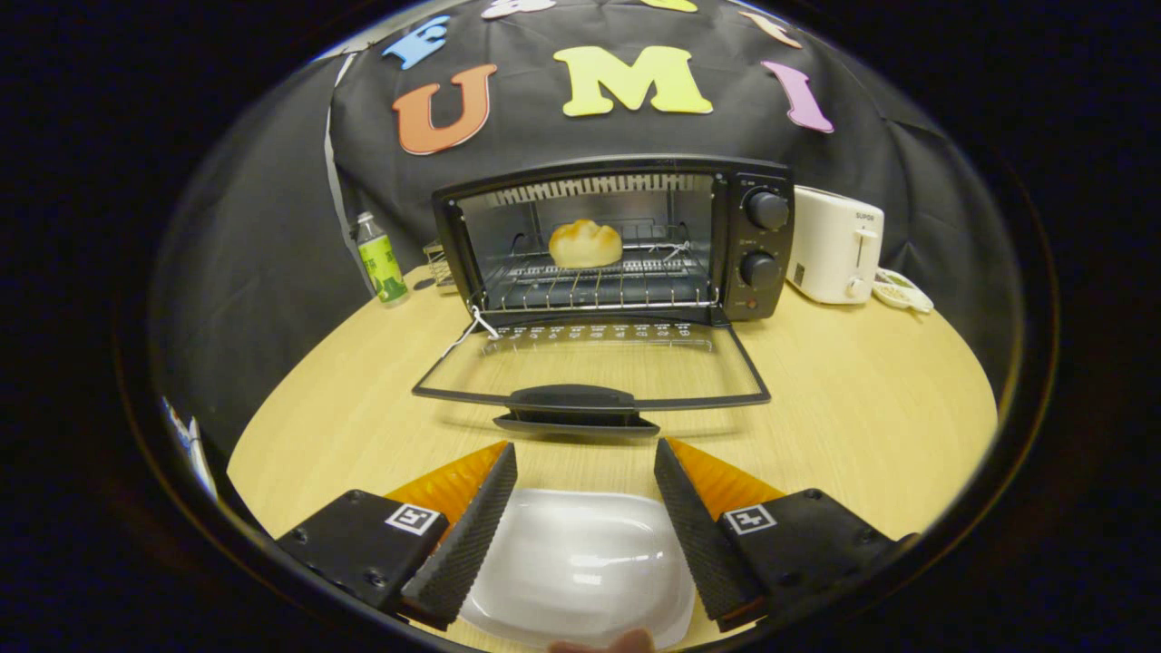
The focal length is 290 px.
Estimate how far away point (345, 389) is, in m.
0.25
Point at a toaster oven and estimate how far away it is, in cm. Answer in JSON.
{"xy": [594, 345], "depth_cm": 28.2}
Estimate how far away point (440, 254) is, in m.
0.44
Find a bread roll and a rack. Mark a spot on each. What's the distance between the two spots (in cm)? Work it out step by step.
Bread roll: at (582, 243), depth ~ 26.4 cm
Rack: at (658, 275), depth ~ 33.2 cm
Gap in the image plane ~ 9.0 cm
Depth gap = 33.2 - 26.4 = 6.8 cm
Distance = sqrt(gap in the image plane**2 + depth gap**2) = sqrt(9.0**2 + 6.8**2) = 11.3 cm
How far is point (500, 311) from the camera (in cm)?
29.3
